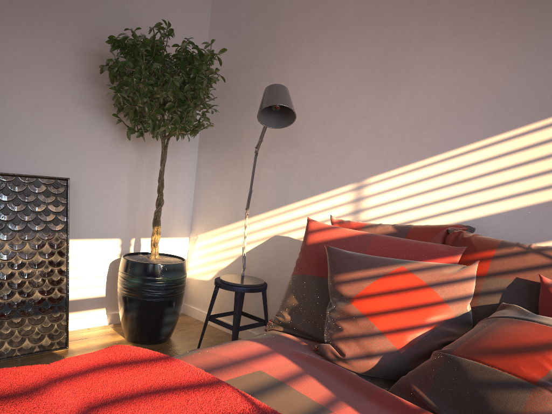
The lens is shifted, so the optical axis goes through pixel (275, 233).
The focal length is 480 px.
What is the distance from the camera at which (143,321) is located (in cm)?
299

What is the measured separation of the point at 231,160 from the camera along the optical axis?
136 inches

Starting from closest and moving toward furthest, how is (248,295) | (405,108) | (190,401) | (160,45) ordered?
(190,401) < (405,108) < (160,45) < (248,295)

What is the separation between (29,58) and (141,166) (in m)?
0.95

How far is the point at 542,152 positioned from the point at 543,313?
83cm

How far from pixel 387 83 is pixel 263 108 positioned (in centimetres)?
78

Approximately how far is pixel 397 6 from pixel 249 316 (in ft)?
6.69

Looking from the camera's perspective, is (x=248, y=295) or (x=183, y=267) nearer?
(x=183, y=267)

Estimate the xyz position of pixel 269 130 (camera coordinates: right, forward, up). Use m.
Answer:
(-0.05, 3.22, 0.69)

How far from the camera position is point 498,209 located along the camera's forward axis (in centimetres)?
224

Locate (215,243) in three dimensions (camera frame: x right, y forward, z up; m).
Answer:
(-0.46, 3.59, -0.08)

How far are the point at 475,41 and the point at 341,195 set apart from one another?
3.45 feet

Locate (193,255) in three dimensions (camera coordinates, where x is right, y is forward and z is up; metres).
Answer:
(-0.65, 3.76, -0.18)

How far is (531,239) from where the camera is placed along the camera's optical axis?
215cm

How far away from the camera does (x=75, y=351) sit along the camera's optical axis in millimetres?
2835

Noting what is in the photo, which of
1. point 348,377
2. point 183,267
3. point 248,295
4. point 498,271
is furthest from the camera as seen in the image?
point 248,295

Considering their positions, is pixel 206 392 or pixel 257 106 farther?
pixel 257 106

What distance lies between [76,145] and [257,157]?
3.83ft

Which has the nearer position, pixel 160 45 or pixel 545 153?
pixel 545 153

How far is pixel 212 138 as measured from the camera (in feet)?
11.8

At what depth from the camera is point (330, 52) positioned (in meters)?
2.88

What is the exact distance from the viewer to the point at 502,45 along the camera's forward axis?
2.22 meters

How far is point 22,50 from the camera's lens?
2.71 m
